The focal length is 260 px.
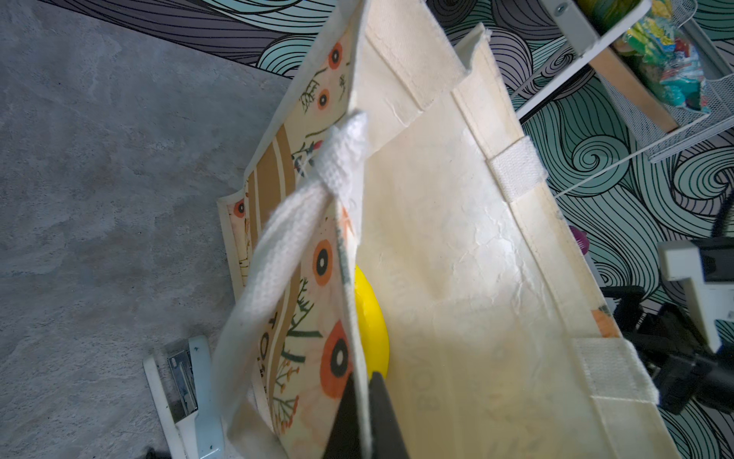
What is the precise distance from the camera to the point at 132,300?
263mm

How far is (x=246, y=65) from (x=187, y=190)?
26.6 centimetres

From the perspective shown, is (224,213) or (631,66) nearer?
(631,66)

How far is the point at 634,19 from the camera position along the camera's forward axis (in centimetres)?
15.8

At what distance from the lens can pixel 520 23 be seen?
1.819 feet

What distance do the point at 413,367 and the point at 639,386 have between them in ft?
0.611

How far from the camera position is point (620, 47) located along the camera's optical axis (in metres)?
0.206

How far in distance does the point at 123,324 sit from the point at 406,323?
29.6cm

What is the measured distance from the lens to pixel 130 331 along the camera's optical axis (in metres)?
0.254

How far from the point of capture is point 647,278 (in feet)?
1.994

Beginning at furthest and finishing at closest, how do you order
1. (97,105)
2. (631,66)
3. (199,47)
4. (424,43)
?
(199,47)
(97,105)
(631,66)
(424,43)

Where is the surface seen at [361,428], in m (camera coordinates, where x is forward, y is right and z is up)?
(0.065, 0.000, -0.046)

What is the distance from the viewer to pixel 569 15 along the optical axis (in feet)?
0.585

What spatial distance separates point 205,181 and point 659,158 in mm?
919

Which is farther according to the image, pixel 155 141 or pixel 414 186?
pixel 155 141

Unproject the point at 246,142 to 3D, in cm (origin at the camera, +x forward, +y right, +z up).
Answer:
(40.3, -18.1, 13.5)

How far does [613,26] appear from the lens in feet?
0.541

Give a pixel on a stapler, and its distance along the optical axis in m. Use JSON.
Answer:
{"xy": [186, 389], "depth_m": 0.240}
